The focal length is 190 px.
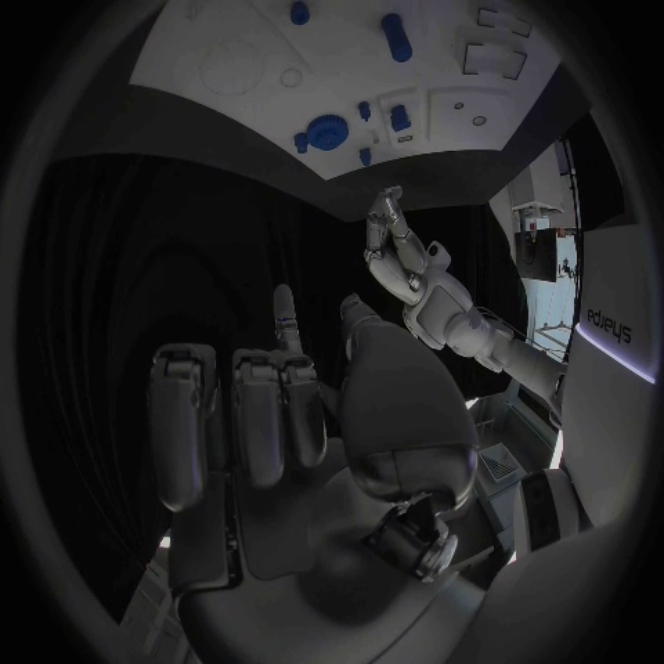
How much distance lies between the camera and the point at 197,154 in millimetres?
192

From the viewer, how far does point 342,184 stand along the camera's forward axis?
0.418 metres

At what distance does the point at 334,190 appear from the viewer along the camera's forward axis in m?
0.451

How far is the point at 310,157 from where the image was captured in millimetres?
282

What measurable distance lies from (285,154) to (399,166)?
0.244 metres

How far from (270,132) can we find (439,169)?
37.3 centimetres

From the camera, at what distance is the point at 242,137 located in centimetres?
19.7

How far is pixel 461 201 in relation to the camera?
50.2 centimetres

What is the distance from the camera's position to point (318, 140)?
21.4cm

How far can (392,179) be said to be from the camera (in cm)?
39.5

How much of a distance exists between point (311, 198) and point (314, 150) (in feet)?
0.768

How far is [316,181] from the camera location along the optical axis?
38.8 cm

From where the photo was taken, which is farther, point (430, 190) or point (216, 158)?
point (430, 190)

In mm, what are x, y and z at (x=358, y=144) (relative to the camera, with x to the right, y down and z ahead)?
(56, -258, 257)

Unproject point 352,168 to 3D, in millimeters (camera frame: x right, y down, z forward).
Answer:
(54, -277, 335)

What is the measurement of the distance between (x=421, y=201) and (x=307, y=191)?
40.4cm

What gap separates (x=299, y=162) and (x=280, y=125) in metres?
0.115

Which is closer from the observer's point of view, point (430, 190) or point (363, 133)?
point (363, 133)

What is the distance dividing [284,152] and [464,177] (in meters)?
0.440

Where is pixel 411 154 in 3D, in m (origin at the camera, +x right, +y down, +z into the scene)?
(0.165, -0.276, 0.277)
